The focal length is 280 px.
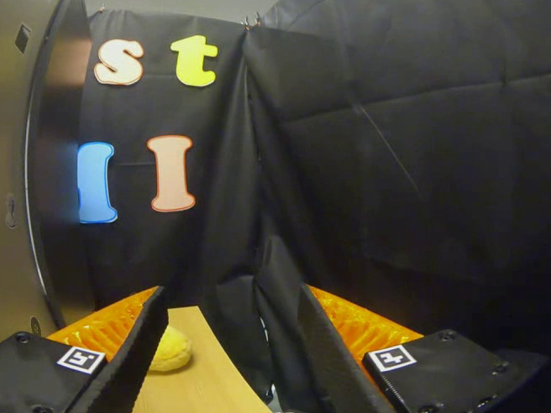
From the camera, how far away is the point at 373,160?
19.98 inches

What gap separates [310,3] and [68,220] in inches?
34.82

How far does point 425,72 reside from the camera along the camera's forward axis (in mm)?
357

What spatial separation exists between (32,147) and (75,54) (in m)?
0.279

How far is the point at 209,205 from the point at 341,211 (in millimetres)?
500

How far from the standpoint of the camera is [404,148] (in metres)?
0.440

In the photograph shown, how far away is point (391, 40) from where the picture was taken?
0.388 meters

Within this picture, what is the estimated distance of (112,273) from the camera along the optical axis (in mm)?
758

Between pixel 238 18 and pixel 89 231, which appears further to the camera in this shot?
pixel 238 18

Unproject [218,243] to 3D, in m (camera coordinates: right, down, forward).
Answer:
(-0.201, 0.156, 0.951)

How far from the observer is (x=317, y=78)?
1.958ft

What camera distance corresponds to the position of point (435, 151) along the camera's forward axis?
38.7 cm

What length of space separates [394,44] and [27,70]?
611mm

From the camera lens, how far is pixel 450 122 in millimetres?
348

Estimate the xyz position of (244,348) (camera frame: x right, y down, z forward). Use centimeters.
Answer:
(-9.7, 66.0, 95.2)

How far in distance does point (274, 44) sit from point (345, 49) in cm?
36.3

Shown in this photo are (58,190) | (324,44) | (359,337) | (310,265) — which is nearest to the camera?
(359,337)

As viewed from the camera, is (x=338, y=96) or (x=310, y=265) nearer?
(x=338, y=96)

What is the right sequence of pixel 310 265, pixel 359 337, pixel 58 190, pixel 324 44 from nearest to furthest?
pixel 359 337, pixel 58 190, pixel 324 44, pixel 310 265

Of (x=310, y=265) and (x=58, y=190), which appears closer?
(x=58, y=190)

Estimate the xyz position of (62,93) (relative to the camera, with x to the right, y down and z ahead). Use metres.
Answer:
(-0.375, -0.222, 0.327)

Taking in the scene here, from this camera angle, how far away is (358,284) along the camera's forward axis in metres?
0.612

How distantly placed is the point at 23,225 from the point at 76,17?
1.417ft
